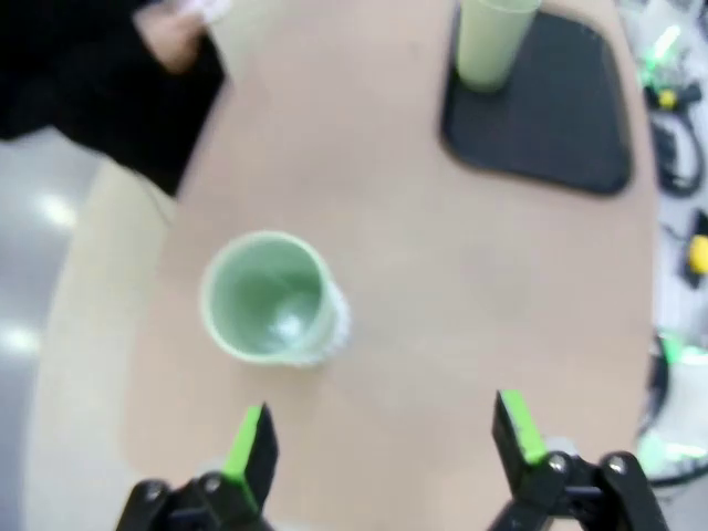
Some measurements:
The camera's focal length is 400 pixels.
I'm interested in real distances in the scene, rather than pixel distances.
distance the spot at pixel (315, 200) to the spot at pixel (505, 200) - 0.226 metres
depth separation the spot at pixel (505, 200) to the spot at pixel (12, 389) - 0.654 metres
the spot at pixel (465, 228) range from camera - 0.444 metres
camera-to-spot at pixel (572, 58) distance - 0.480 metres
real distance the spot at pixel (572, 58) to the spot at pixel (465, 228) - 0.349 metres
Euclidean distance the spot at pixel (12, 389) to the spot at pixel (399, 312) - 1.567 metres
